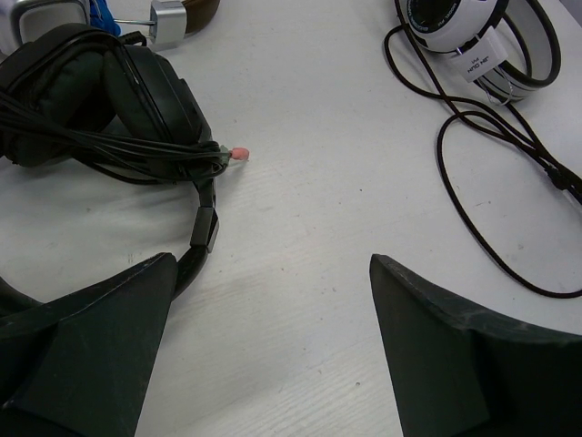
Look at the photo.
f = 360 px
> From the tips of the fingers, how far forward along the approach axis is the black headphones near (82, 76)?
0.102 m
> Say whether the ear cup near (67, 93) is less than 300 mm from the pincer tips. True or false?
True
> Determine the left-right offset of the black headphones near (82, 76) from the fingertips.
Left 0.107 m
